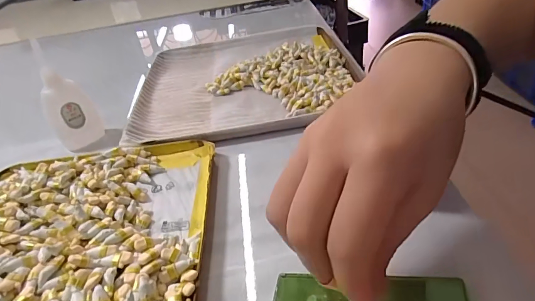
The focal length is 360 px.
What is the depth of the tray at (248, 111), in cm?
42.2
